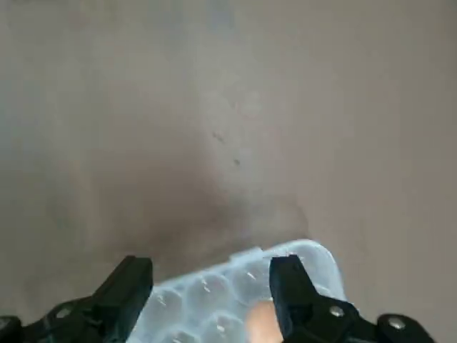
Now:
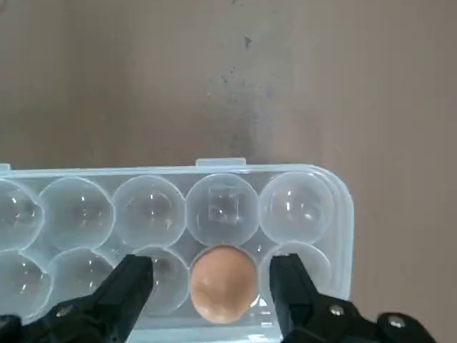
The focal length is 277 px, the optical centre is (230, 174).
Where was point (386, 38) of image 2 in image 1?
[326, 134]
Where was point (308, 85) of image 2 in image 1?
[285, 178]
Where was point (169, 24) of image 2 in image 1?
[183, 166]
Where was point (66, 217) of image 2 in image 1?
[152, 312]
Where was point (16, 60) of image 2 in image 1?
[88, 218]
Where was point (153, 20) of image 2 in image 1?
[171, 166]
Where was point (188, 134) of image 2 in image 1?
[215, 232]
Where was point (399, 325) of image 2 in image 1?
on the gripper
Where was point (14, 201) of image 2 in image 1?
hidden
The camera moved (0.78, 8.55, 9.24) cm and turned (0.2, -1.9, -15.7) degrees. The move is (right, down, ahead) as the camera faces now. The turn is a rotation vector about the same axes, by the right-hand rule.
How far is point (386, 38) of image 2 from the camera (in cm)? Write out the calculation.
Same point in image 1: (326, 134)
Lens distortion: small
Without the rotation = (326, 134) rotated by (-0.2, 1.9, 15.7) degrees = (344, 164)
Shift in y = 164 - 38 = 126 px
Pixels from centre = 164 - 174 = -10 px
Depth = (focal length * move down - pixels from centre * move ahead) / shift = (277 * 8.55 - (-10) * 9.24) / 126 = (2368.35 - (-92.4)) / 126 = 2460.75 / 126 = 19.5 cm
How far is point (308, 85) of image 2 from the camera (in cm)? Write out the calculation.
Same point in image 1: (285, 178)
Lens distortion: small
Without the rotation = (285, 178) rotated by (-0.2, 1.9, 15.7) degrees = (291, 195)
Shift in y = 195 - 85 = 110 px
Pixels from centre = 195 - 174 = 21 px
Depth = (focal length * move down - pixels from centre * move ahead) / shift = (277 * 8.55 - 21 * 9.24) / 110 = (2368.35 - 194.04) / 110 = 2174.31 / 110 = 19.8 cm
